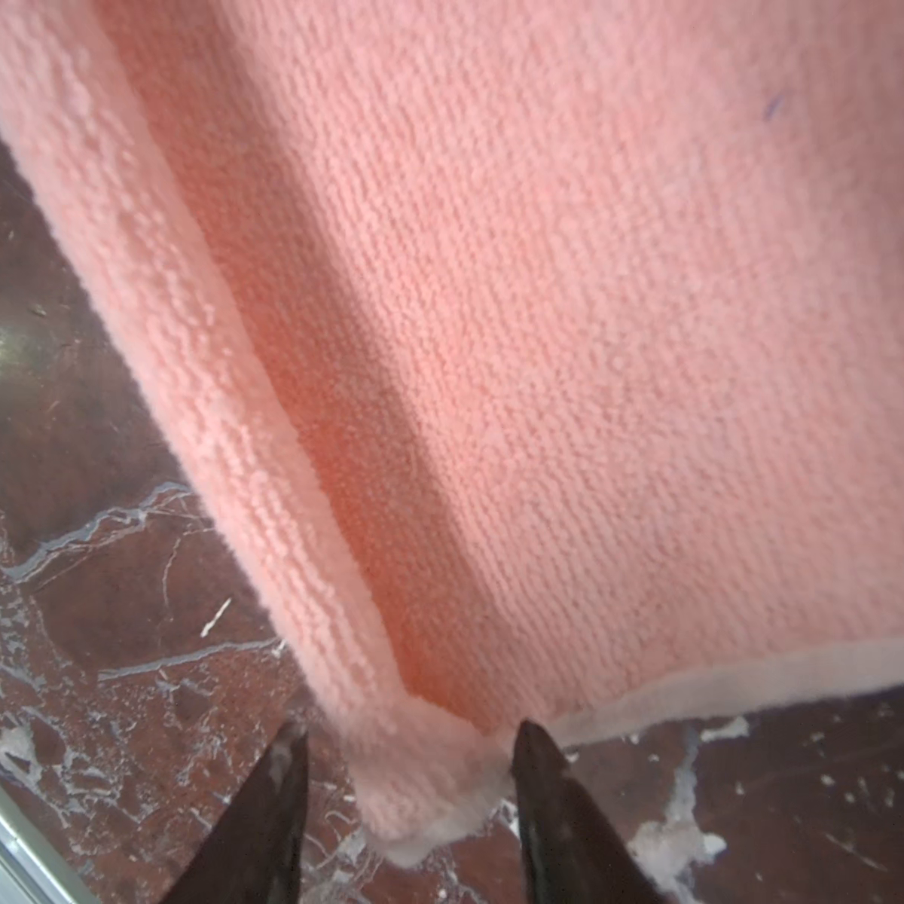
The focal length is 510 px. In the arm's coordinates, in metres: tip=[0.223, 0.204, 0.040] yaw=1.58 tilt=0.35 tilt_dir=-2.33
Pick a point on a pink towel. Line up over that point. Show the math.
Pink towel: at (627, 325)
Going straight down, the gripper lands at: (433, 643)
Error right in the image ≈ 0.036 m
Error up in the image ≈ 0.071 m
Image right, in the arm's axes = (cos(yaw), sin(yaw)) = (cos(1.58), sin(1.58)) = (-0.009, 1.000)
Image up, in the arm's axes = (-sin(yaw), cos(yaw)) = (-1.000, -0.009)
Move = error right × image right + error up × image up = 0.036 × (-0.009, 1.000) + 0.071 × (-1.000, -0.009) = (-0.071, 0.035) m
New position = tip + move = (0.223, 0.204) + (-0.071, 0.035) = (0.152, 0.239) m
Length of the move = √((-0.071)² + 0.035²) = 0.079 m
Already lined up (within 0.02 m)? 0.079 ≥ 0.02, so no
